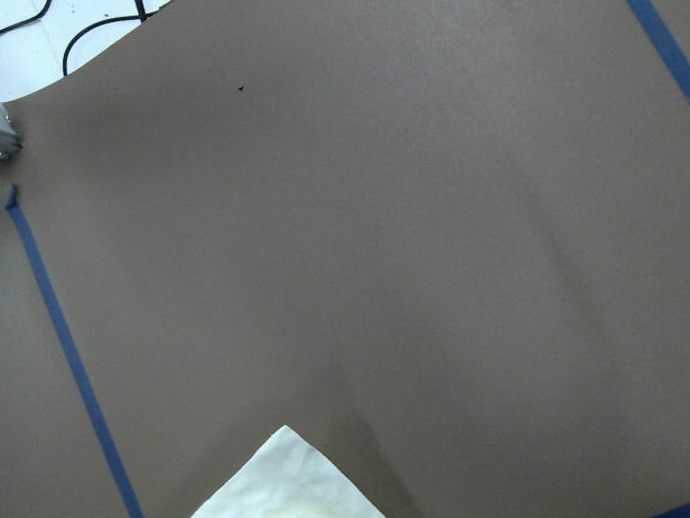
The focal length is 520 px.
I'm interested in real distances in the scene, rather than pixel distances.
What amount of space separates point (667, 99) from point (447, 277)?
14.5 cm

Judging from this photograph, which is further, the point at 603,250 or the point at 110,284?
the point at 110,284

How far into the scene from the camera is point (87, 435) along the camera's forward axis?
344 mm

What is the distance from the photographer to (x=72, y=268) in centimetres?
35.3

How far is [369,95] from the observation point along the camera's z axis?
30.7 centimetres

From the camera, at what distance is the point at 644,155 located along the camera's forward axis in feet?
0.879

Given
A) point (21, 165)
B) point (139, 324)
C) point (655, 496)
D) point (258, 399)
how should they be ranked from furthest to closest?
point (21, 165) > point (139, 324) > point (258, 399) > point (655, 496)

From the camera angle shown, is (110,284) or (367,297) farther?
(110,284)

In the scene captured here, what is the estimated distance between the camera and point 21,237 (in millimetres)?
365

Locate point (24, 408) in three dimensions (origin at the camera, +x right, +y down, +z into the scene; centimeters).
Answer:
(-22.2, 10.4, 35.8)

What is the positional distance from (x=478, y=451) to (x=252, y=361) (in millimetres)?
141

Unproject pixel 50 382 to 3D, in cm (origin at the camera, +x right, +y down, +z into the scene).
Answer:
(-20.1, 8.5, 35.3)

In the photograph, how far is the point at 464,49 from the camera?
294mm

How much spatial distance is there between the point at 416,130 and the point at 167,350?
0.207 metres

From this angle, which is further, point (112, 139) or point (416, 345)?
point (112, 139)

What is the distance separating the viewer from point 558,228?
277 millimetres

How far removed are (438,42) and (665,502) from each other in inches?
10.70

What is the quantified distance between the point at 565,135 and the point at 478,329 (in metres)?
0.114

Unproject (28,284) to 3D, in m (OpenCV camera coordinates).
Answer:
(-0.221, 0.018, 0.361)

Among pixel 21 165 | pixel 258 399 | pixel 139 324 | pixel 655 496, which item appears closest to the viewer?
pixel 655 496

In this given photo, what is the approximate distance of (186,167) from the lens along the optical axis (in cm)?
33.5

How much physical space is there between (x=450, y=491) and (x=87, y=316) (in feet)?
0.839

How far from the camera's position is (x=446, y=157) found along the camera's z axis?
294mm
